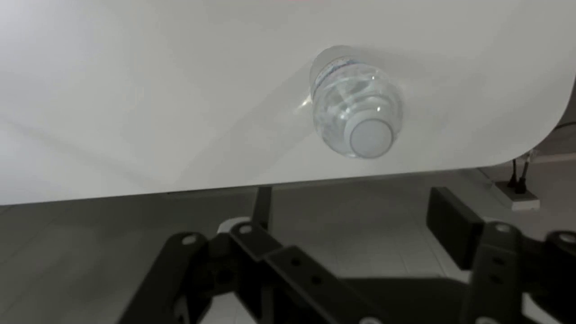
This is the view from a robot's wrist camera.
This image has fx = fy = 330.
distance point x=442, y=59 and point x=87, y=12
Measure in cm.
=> 39
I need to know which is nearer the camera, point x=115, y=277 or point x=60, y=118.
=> point x=60, y=118
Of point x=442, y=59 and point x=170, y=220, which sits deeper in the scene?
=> point x=170, y=220
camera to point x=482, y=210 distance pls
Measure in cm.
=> 104
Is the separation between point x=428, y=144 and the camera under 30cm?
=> Nope
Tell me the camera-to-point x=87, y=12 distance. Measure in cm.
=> 36
